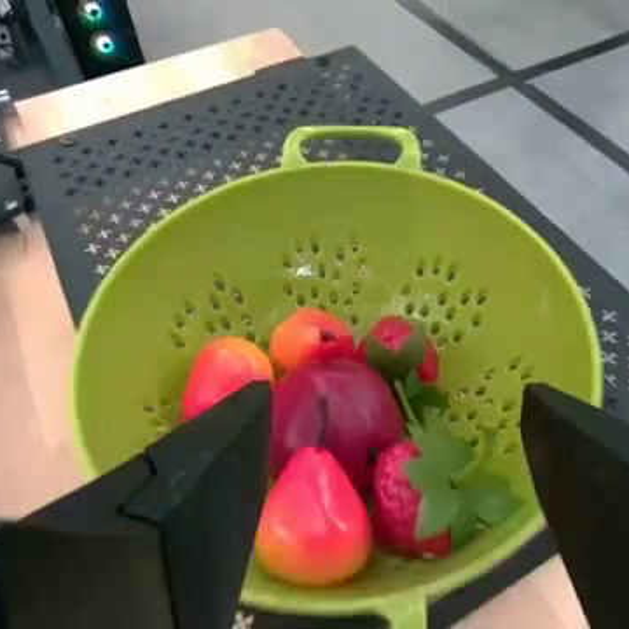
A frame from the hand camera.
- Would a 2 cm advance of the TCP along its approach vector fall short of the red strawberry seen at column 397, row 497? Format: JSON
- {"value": true}
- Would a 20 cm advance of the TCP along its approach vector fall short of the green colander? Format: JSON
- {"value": false}
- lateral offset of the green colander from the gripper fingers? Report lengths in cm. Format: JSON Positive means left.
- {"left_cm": 0.6}
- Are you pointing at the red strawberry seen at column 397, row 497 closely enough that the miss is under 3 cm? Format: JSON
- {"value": false}
